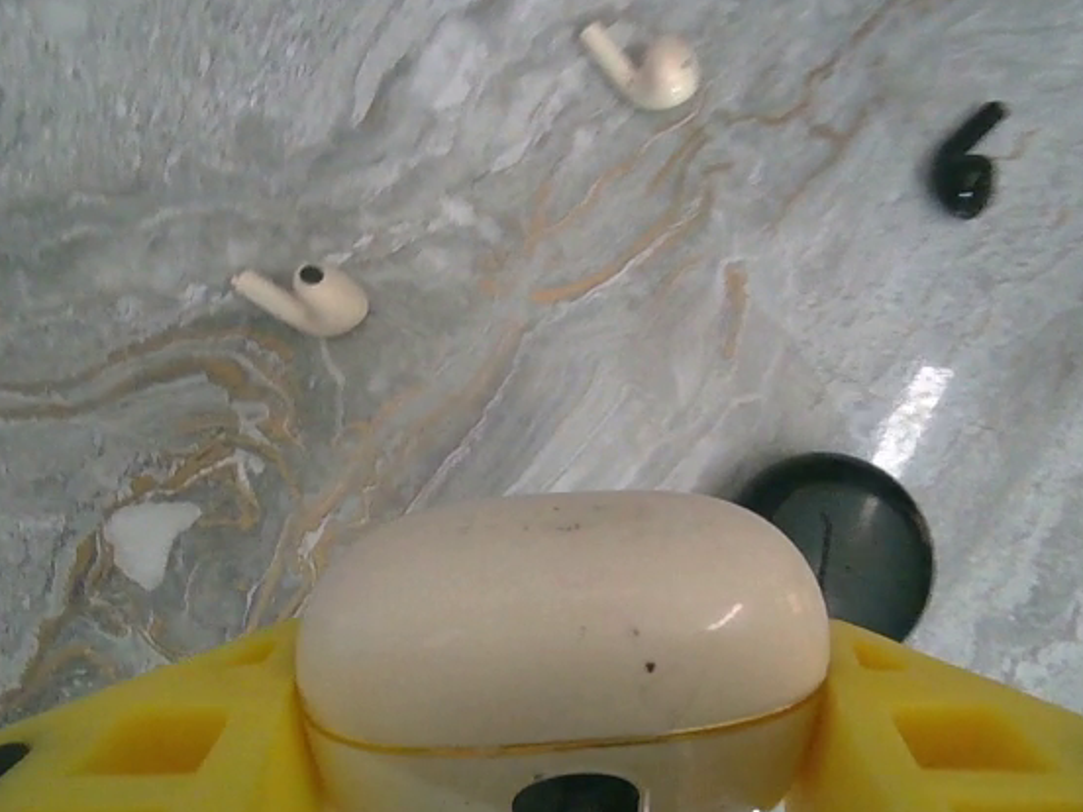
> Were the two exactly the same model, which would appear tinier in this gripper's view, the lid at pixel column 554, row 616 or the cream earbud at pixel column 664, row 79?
The cream earbud.
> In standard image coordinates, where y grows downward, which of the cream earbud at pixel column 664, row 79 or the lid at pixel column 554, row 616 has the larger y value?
The lid.
